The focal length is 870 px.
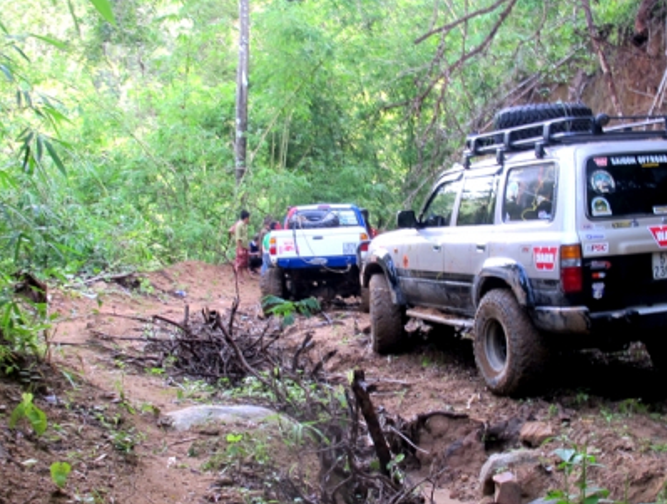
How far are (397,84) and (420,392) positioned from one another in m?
8.10

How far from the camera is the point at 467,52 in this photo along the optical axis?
12851 millimetres

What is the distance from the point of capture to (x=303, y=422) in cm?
579

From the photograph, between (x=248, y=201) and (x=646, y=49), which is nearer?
(x=646, y=49)

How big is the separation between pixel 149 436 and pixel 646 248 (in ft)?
12.0

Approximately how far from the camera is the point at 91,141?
17.5 m

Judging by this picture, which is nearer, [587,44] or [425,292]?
[425,292]

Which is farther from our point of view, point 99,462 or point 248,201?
point 248,201

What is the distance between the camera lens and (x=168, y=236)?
18.4 meters

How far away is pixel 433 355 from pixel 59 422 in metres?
4.99

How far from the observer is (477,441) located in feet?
20.7

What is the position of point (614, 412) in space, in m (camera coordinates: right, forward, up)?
(2.08, 6.29, -1.19)

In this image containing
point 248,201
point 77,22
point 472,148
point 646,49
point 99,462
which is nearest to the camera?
point 77,22

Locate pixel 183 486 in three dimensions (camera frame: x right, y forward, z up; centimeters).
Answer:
(-74, 430, -116)

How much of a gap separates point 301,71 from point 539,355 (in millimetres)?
14378

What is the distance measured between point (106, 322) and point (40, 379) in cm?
412

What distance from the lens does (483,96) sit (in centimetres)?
1338

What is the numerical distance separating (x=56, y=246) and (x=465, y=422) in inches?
128

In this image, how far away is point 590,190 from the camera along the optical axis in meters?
6.33

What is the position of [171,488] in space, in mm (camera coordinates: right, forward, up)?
(-790, 4246, -1151)

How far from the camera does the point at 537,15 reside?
12.3 meters

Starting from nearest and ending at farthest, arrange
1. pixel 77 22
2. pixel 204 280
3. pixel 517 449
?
1. pixel 77 22
2. pixel 517 449
3. pixel 204 280

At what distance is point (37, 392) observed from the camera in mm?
4993
